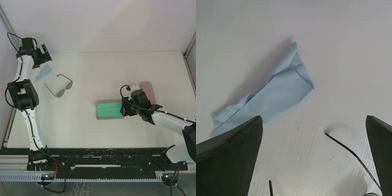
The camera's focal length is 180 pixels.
**Lateral shift needed to align the end effector with the crumpled light blue cloth at (273, 93), in cm? No need to be exact. Leave out the unit. Positive means right.**
-5

**Lateral shift needed to align the end effector with the thin black temple at (353, 152), in cm? No need to be exact. Leave out the unit. Count right as positive.**
+6

**fingertips to the crumpled light blue cloth at (273, 93), forward component along the tool axis only, in cm? No need to be exact. Leave out the unit.**
6

**If the hand keeps moving straight where it points, how far until the fingertips are level with the thin black temple at (353, 152), in cm? No need to be exact. Leave out the unit.**
3

